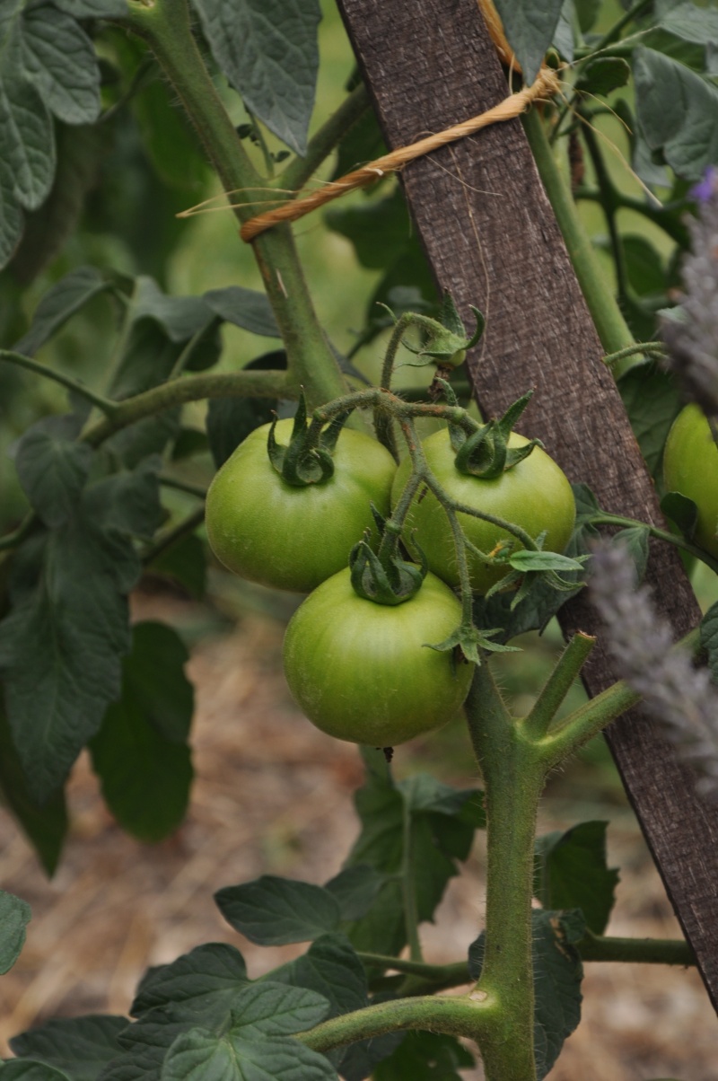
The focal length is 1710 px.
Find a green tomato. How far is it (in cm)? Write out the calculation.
Pixel: (295, 514)
Opposite edges: (211, 543), (395, 471)
Apparent size = sqrt((395 - 211)^2 + (543 - 471)^2) = 198 px
Actual size ≈ 6.2 cm
Depth = focal length * actual size / apparent size = 1710 * 6.2 / 198 = 53.5 cm
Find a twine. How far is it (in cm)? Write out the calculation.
Pixel: (404, 155)
Opposite edges: (239, 233), (557, 83)
Apparent size = sqrt((557 - 239)^2 + (233 - 83)^2) = 352 px
Actual size ≈ 12.1 cm
Depth = focal length * actual size / apparent size = 1710 * 12.1 / 352 = 58.8 cm
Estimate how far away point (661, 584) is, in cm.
59.7
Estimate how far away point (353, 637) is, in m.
0.515
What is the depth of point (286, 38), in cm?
55.7
